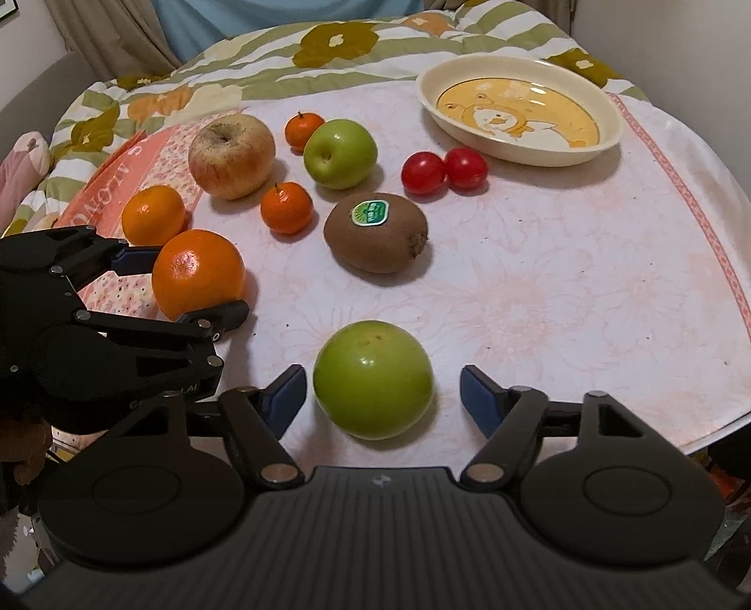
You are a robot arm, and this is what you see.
Tell me the width of the green apple @ 371,373 in the real world. Give it in centimeters. About 4.6 centimeters
Could a parallel gripper set to 3 centimeters close around the kiwi @ 384,236? Reply YES or NO. NO
Give me the direct distance from the kiwi @ 384,236 to the cream plate @ 515,109. Give it in centimeters. About 22.5 centimeters
